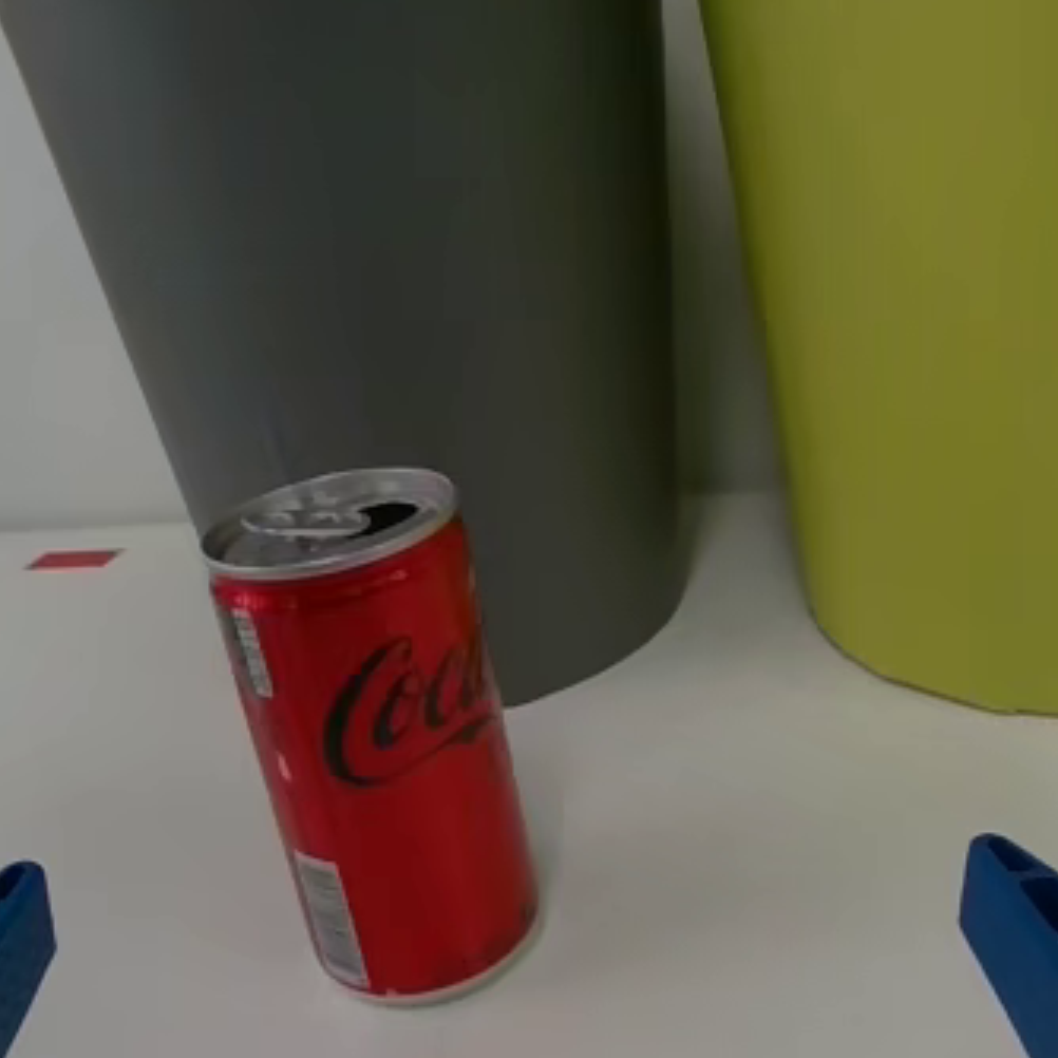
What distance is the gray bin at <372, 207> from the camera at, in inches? 12.3 in.
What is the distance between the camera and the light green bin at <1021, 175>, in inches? 10.5 in.
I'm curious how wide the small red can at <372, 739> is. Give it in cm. 4.8 cm.
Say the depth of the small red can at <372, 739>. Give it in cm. 23.6 cm.
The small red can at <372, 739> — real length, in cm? 11.3 cm.
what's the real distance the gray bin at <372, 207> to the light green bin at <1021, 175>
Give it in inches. 6.0 in.
